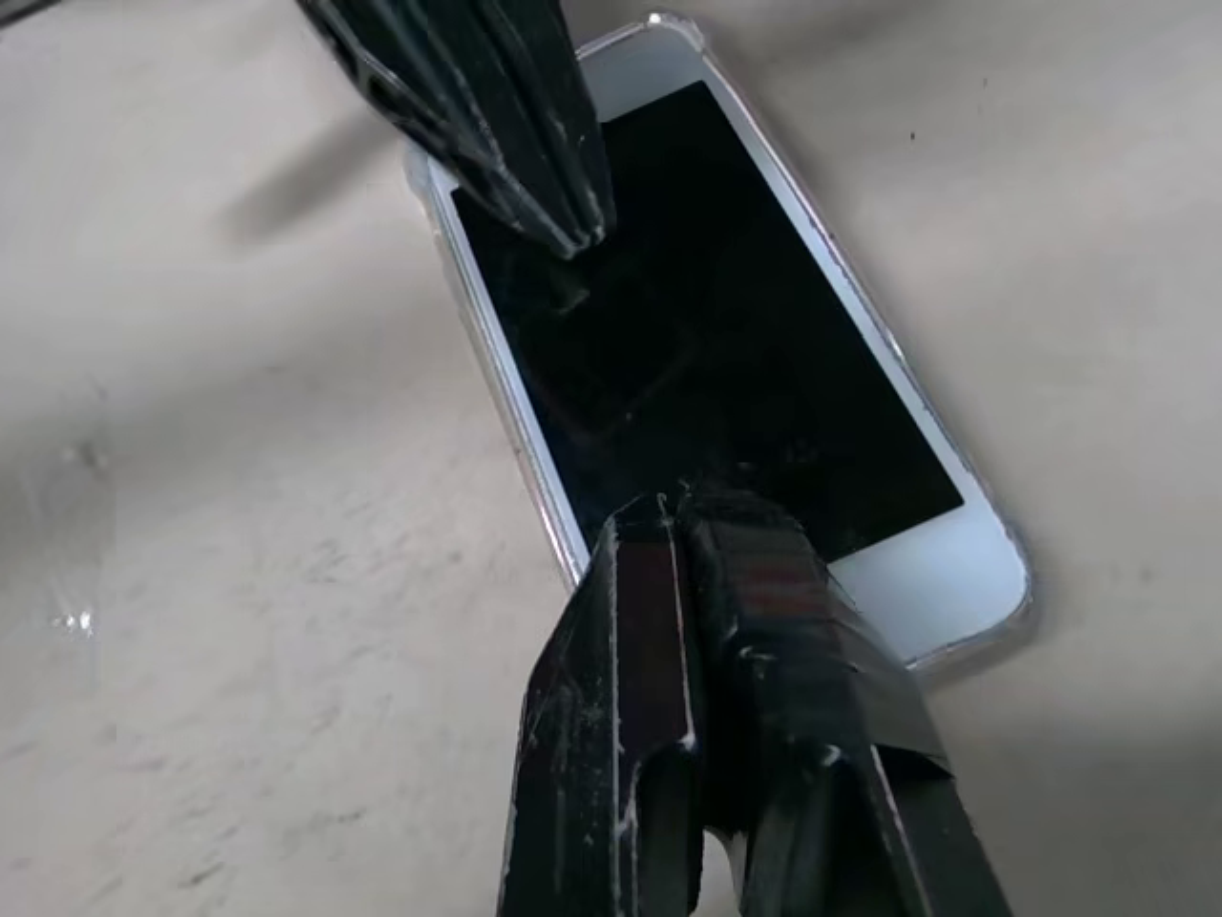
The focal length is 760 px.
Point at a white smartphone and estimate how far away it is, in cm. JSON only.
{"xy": [715, 344], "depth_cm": 11.3}
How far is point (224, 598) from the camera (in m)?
0.125
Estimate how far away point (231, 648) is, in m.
0.123
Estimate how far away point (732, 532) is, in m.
0.077
